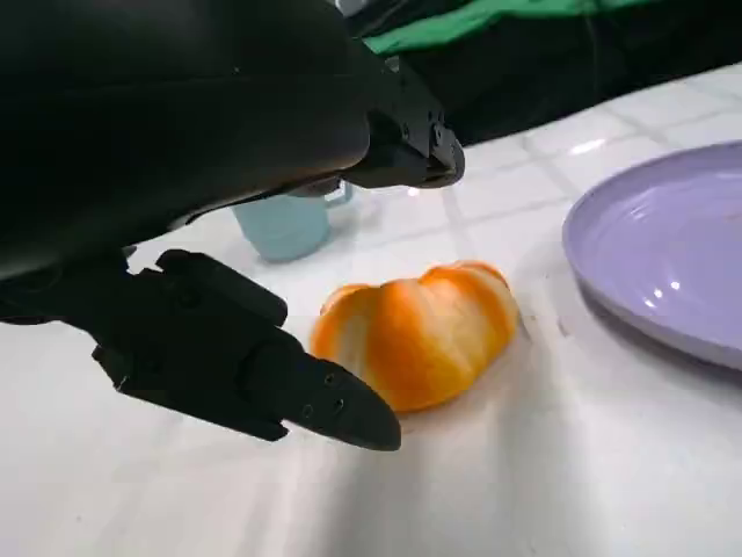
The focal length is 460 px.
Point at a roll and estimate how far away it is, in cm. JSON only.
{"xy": [417, 334], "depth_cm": 18.8}
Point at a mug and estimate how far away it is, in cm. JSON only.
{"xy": [284, 226], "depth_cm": 36.8}
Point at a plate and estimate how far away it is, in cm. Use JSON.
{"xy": [667, 261], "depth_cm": 23.6}
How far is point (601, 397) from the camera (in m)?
0.19
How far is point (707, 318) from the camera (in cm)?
19.8
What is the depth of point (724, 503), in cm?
14.2
